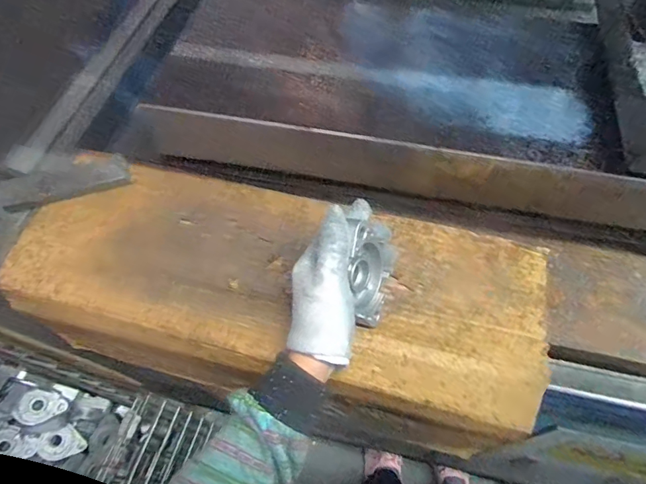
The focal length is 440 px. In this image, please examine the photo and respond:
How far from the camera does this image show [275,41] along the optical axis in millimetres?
528

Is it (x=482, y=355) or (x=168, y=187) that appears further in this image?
(x=168, y=187)

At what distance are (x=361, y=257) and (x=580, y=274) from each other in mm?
222

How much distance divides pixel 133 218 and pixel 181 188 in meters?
0.062

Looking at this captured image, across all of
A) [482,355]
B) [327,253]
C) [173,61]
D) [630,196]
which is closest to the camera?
[327,253]

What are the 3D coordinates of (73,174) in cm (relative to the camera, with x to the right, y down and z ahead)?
(-27.0, -7.3, 46.6)

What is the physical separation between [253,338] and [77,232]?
232 millimetres

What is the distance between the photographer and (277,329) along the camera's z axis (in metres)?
0.405

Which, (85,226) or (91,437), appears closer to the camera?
(85,226)

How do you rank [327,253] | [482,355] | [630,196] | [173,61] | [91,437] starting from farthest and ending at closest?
[91,437] → [173,61] → [630,196] → [482,355] → [327,253]

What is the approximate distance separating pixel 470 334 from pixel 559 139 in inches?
7.58

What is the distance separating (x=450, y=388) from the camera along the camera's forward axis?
380 millimetres

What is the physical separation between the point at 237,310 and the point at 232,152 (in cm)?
19.5

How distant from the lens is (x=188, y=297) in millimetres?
427

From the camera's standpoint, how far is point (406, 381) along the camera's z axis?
1.276 ft

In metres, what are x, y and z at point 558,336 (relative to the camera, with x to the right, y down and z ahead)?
(0.213, 0.086, 0.398)

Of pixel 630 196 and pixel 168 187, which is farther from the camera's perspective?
pixel 168 187

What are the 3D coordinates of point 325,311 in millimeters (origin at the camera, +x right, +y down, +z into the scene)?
(2, 54, 333)

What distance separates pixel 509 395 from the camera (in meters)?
0.374

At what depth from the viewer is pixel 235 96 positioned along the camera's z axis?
462 millimetres

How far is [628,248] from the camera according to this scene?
0.432 metres

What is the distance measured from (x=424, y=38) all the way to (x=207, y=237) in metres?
0.326

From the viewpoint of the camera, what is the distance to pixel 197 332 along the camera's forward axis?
41.3 cm
